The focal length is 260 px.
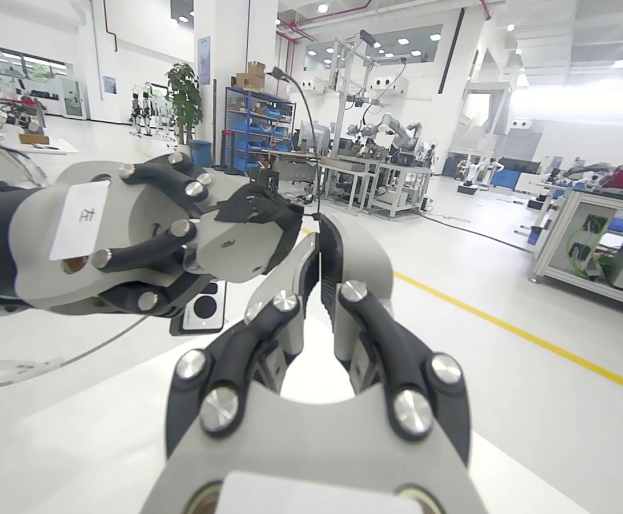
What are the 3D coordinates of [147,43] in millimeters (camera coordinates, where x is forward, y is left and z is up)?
(5320, 3677, 4816)

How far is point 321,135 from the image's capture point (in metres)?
4.092

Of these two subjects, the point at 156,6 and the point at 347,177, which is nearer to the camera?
the point at 347,177

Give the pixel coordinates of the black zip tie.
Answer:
[313, 135]

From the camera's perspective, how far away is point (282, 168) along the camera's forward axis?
422.4 centimetres

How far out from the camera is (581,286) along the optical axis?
2284 mm

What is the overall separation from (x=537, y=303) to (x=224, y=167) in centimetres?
500.6

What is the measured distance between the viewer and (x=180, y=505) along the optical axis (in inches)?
2.01

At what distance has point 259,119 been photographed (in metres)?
4.615

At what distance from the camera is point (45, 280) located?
11.2 cm

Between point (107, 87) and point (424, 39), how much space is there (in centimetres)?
721.4

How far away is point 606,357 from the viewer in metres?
1.617

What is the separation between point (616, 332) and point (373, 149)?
3389mm

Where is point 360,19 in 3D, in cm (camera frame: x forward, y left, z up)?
(556.3, -119.3, 581.6)

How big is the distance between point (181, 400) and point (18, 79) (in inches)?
296.60

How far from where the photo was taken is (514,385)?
53.40 inches

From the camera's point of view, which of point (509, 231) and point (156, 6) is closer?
point (509, 231)
